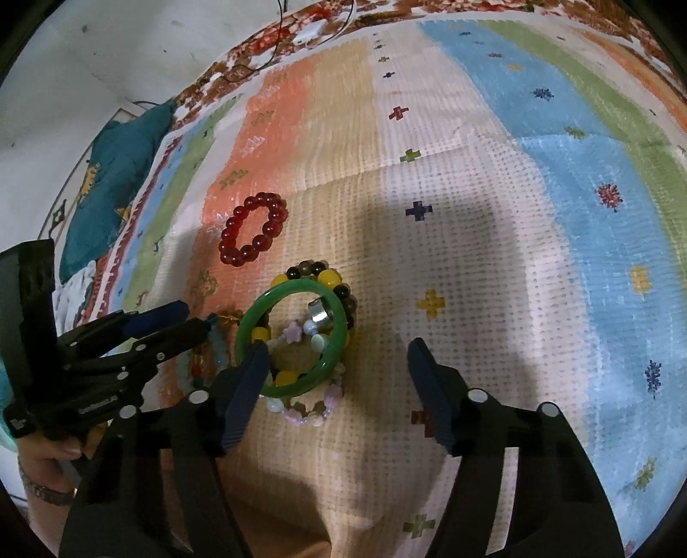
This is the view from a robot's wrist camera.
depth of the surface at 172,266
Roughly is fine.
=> roughly 260 mm
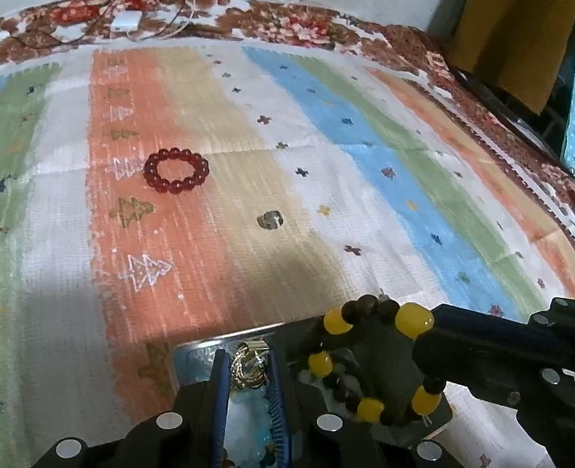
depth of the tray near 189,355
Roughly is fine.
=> roughly 144 mm
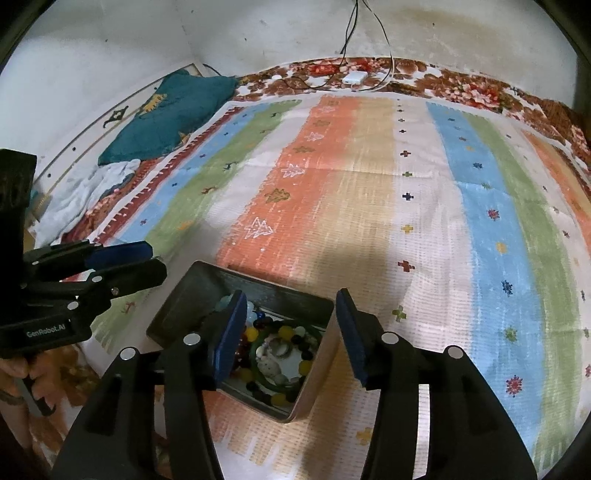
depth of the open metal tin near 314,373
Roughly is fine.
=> roughly 124 mm
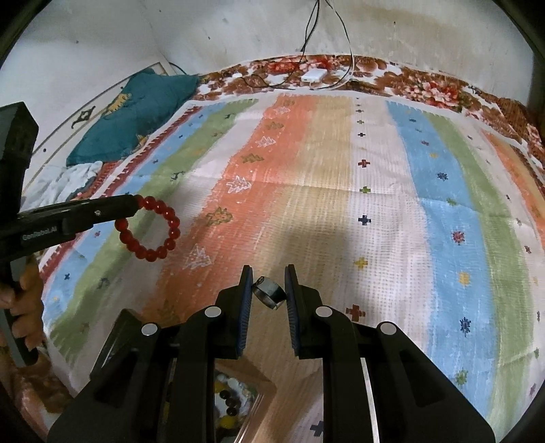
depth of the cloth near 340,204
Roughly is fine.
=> roughly 262 mm
